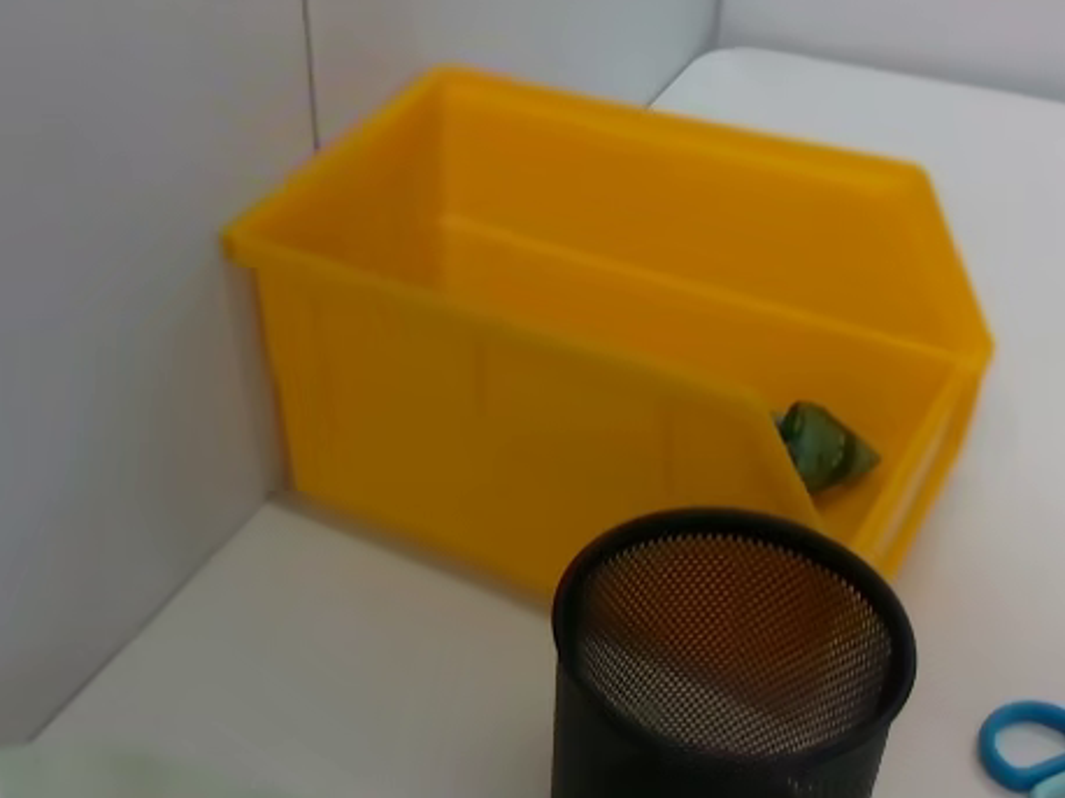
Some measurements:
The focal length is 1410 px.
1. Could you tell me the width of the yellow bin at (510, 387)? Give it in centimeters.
That'd be about 17.3 centimeters.
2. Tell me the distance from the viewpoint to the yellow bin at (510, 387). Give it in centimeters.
Around 43.4 centimeters.
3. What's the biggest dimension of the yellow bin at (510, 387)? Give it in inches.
close to 9.6 inches
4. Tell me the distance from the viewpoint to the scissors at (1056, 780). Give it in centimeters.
Its depth is about 41.5 centimeters.
